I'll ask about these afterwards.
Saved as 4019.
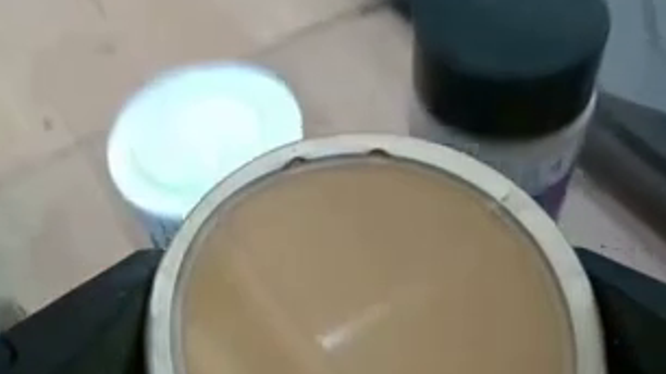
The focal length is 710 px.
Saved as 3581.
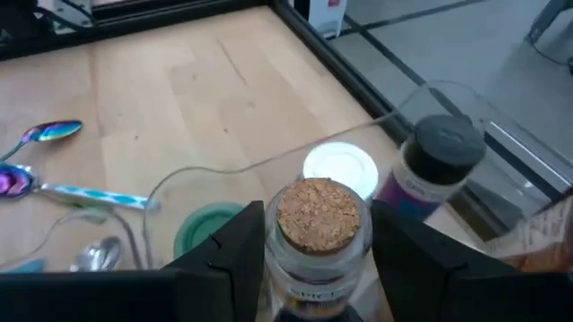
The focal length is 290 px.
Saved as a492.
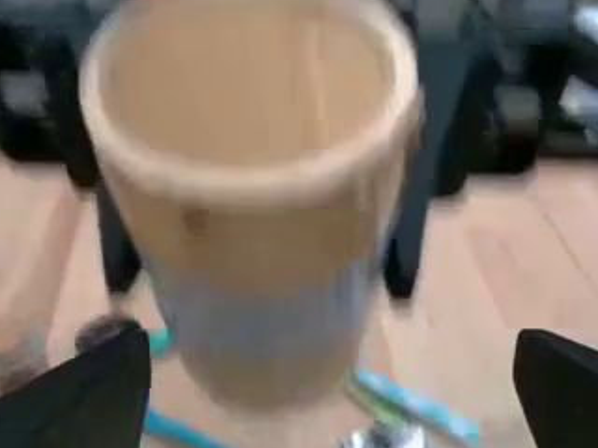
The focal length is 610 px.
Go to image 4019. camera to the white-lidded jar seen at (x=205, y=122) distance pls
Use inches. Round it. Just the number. 6
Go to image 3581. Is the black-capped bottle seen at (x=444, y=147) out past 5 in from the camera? yes
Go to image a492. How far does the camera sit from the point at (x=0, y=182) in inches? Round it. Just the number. 21
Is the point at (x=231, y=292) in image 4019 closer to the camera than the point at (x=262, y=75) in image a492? yes
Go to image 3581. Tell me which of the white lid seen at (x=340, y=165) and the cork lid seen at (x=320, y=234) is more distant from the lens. white lid
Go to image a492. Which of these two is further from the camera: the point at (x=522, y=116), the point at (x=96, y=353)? point at (x=522, y=116)
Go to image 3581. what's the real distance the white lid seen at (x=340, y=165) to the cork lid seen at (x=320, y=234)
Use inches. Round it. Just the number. 3
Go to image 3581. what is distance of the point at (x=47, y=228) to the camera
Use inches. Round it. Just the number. 10
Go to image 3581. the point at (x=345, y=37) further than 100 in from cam no
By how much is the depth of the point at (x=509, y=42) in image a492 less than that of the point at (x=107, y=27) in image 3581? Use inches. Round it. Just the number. 10
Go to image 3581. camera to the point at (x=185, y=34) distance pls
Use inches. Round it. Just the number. 18
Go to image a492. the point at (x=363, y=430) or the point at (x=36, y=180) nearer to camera point at (x=363, y=430)
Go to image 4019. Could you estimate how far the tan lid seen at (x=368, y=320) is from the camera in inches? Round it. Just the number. 4
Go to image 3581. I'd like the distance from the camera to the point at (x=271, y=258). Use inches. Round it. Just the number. 4
